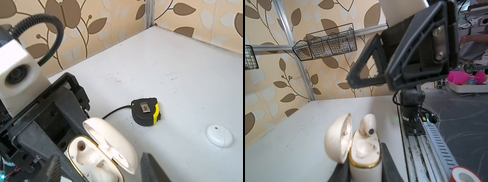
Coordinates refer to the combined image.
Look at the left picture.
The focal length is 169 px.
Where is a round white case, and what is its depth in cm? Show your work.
Location: (219, 135)
Edges: (215, 145), (223, 126)
Size in the image = √((223 - 215)² + (145 - 126)²) = 21 px
Physical size ≈ 4.6 cm
Distance from the camera = focal length · physical size / size in the image = 169 · 4.6 / 21 = 37.0 cm
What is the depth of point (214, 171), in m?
0.335
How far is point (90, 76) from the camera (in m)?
0.627
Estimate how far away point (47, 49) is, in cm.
68.4
